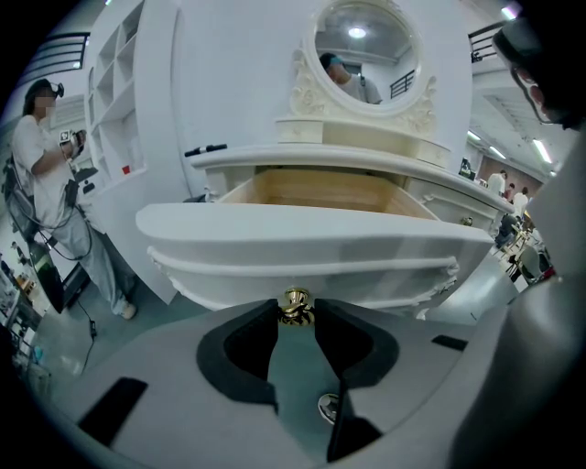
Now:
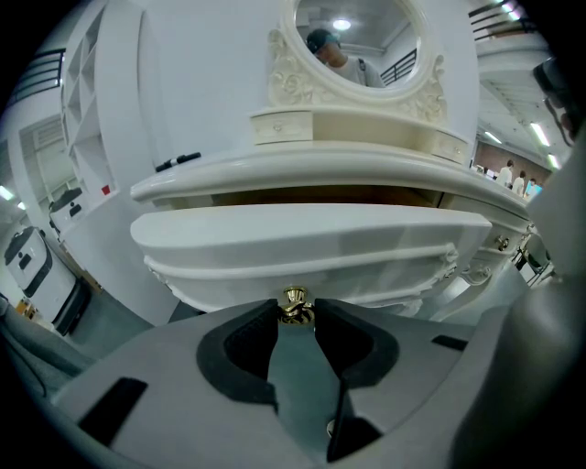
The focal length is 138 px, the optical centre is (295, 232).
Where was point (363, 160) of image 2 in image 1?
[347, 153]
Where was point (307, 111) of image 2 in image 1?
[319, 121]
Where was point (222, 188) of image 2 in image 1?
[274, 161]
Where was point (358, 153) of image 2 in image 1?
[345, 150]
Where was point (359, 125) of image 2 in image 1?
[358, 133]
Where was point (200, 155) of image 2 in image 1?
[226, 146]
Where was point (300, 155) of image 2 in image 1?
[317, 149]
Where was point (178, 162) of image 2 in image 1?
[206, 150]
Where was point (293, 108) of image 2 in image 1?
[309, 118]
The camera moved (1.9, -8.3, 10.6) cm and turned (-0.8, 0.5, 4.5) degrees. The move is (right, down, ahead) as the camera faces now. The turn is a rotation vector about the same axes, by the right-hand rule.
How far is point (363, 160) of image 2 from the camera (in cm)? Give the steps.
Match in image 1: (347, 153)
Lens distortion: too large to triangulate
Depth by eye ≈ 10.1 cm
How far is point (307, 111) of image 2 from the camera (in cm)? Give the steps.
Match in image 1: (319, 121)
Lens distortion: too large to triangulate
Depth by eye ≈ 28.6 cm
